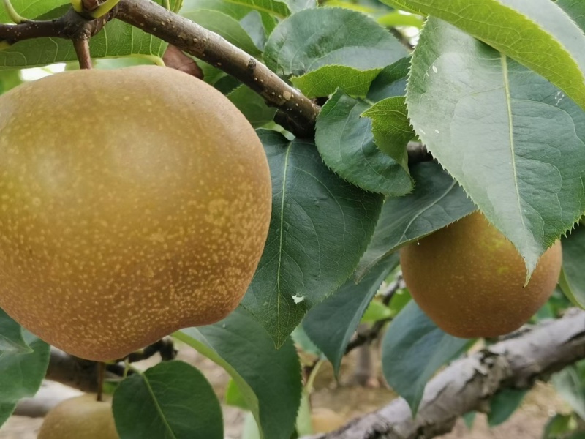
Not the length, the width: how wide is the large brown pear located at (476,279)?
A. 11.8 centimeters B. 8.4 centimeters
B
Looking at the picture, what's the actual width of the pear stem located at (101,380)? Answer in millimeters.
4 millimeters
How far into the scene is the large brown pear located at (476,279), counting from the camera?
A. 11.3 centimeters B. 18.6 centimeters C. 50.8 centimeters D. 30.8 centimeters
C
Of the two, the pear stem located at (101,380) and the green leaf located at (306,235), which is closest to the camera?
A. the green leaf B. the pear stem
A
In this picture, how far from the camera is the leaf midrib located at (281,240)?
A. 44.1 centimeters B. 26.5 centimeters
A
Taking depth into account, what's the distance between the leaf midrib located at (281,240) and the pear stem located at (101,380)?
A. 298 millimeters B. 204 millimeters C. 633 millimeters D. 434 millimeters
B
